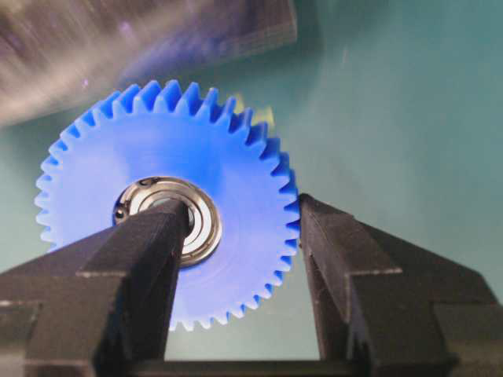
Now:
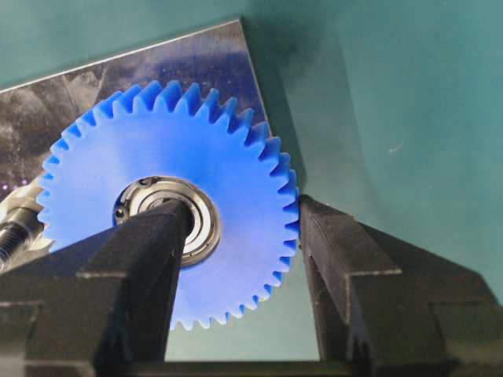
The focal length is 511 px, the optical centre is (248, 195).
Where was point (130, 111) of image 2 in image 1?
moved
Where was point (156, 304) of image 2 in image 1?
on the gripper
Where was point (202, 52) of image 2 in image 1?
out of view
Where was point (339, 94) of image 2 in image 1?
out of view
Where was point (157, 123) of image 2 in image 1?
moved
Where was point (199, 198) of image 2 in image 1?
moved
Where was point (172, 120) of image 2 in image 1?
moved
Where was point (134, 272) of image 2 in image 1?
on the gripper
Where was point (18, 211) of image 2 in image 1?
out of view
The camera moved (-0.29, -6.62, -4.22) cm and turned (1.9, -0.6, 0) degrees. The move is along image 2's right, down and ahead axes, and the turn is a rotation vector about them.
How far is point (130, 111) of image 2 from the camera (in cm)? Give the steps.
Same point in image 1: it moved, so can't triangulate
Depth ≈ 14.3 cm
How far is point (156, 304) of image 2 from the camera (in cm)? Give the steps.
Same point in image 1: it moves with the camera, so can't triangulate
Depth ≈ 12.1 cm
